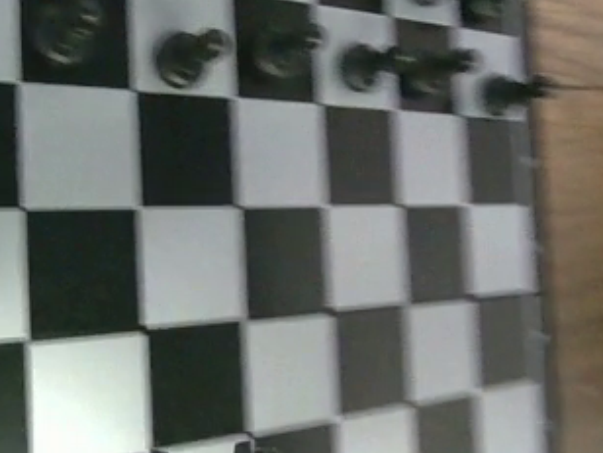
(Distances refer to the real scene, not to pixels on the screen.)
**If I drew a straight line from point [271, 320] to point [306, 355], how long would it be?**
0.017 m

**what depth is point [537, 8] at**
0.337 m

**Is point [185, 114] more in the foreground than point [482, 248]?**
yep

**What's the length of the vector from point [355, 185] to point [537, 8]?**
0.144 m

**Is point [355, 185] at less than 0.6 m from the camera?**
yep

**What's the z-distance of point [306, 355] from the camera?**
0.233 m

**Need depth of point [455, 193] from the camera.**
0.276 m

**Report the depth value at point [271, 320].**
0.226 m

